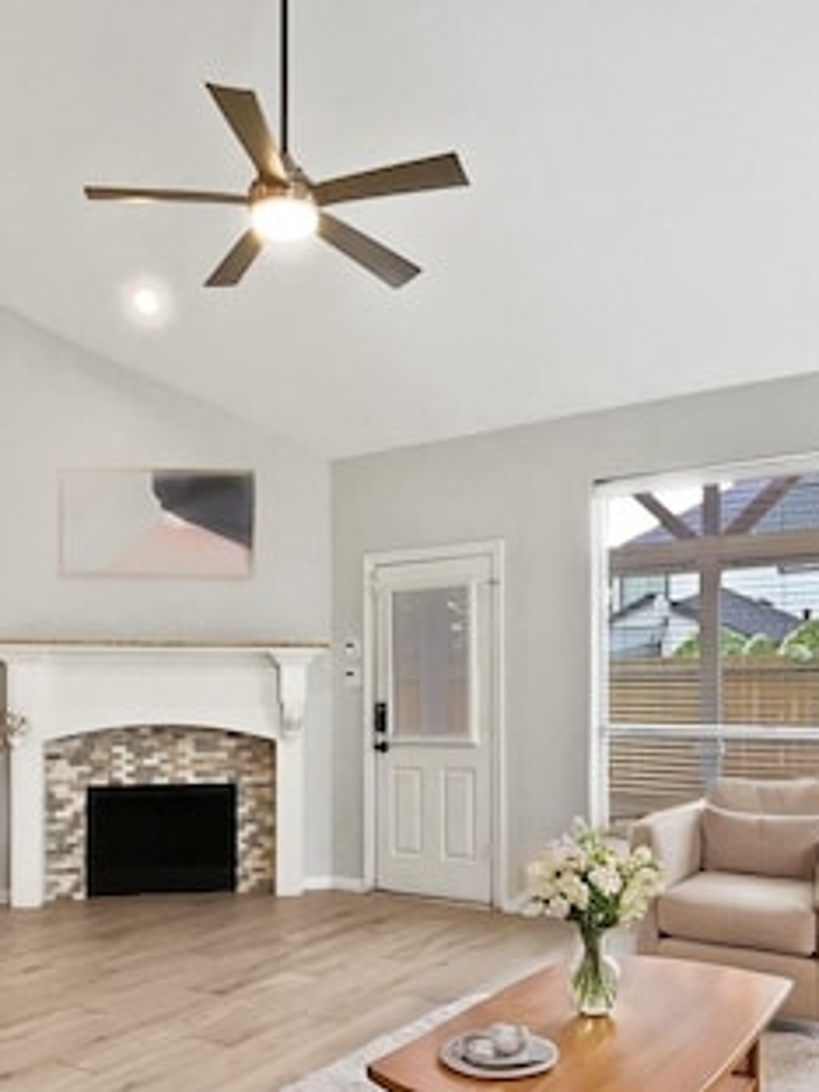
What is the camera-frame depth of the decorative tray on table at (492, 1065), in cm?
226.2
